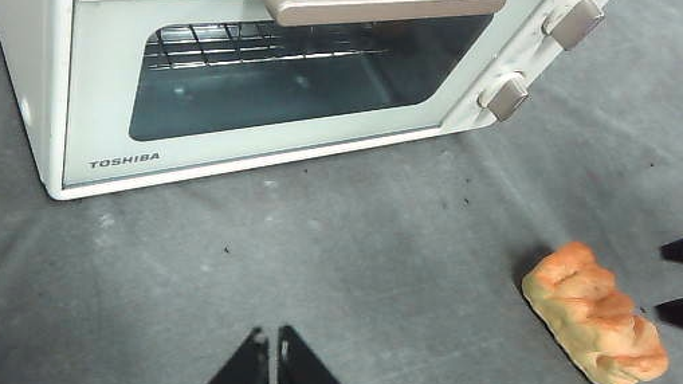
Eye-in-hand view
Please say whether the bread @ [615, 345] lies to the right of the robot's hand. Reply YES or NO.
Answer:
YES
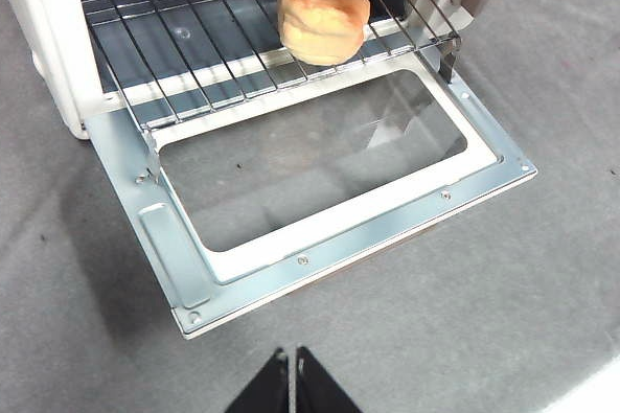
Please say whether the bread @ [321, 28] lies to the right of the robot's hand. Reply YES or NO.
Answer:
YES
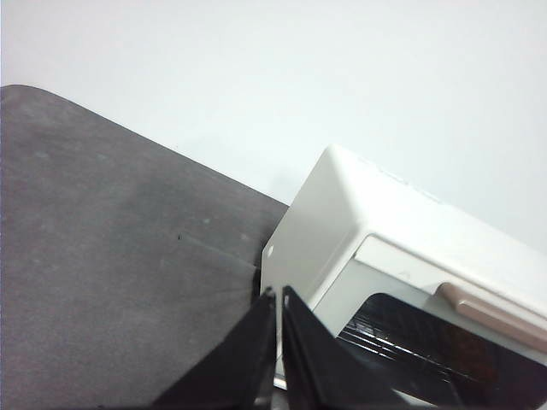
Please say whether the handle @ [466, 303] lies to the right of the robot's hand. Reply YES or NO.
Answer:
YES
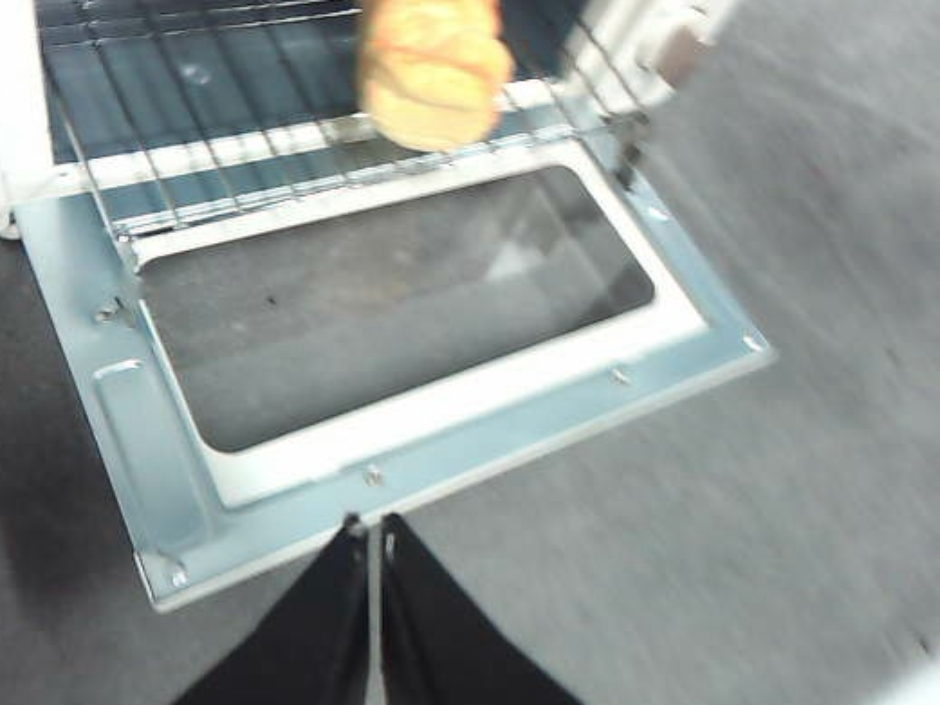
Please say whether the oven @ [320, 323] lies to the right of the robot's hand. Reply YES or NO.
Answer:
NO
